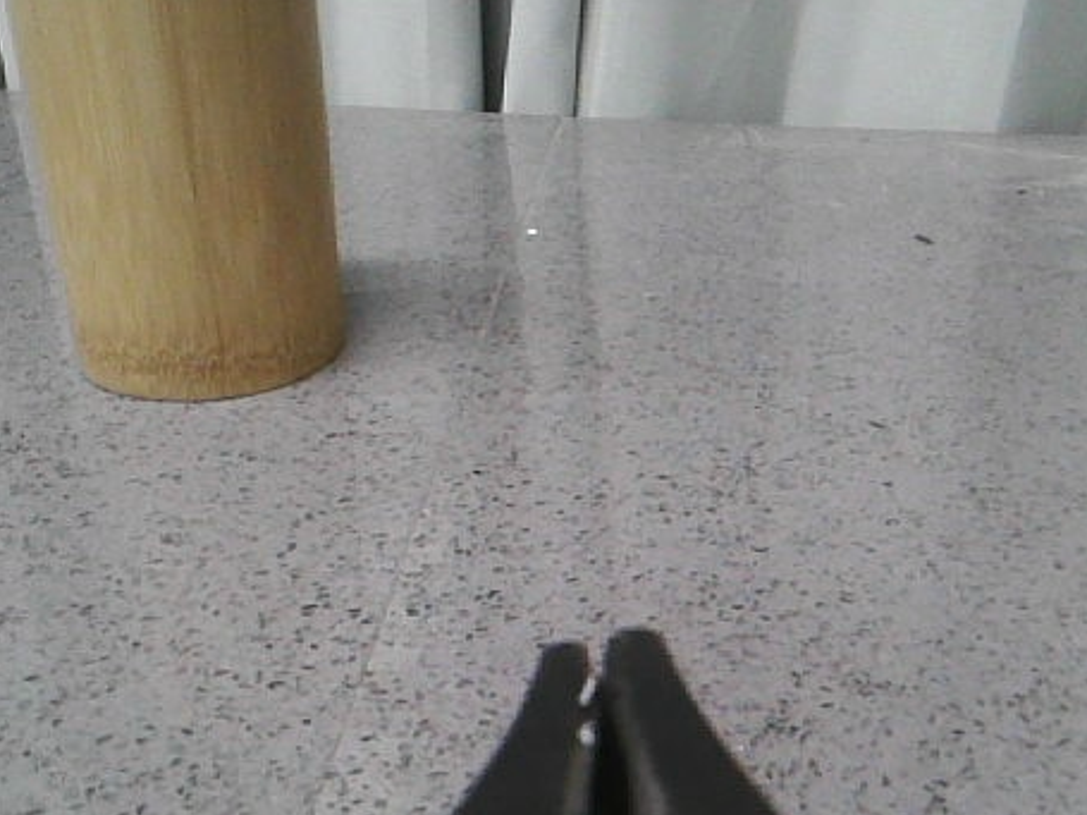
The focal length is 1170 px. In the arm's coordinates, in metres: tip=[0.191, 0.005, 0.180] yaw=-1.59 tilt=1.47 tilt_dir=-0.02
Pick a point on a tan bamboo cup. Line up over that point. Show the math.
Tan bamboo cup: pixel (163, 8)
Going straight down, the gripper lands: below the image
Error right in the image ≈ -0.106 m
Error up in the image ≈ 0.209 m
Image right, in the arm's axes = (cos(yaw), sin(yaw)) = (cos(-1.59), sin(-1.59)) = (-0.019, -1.000)
Image up, in the arm's axes = (-sin(yaw), cos(yaw)) = (1.000, -0.019)
Move = error right × image right + error up × image up = -0.106 × (-0.019, -1.000) + 0.209 × (1.000, -0.019) = (0.211, 0.102) m
New position = tip + move = (0.191, 0.005) + (0.211, 0.102) = (0.402, 0.107) m
Length of the move = √(0.211² + 0.102²) = 0.234 m
Lined up before the move (within 0.02 m)? 0.234 ≥ 0.02, so no
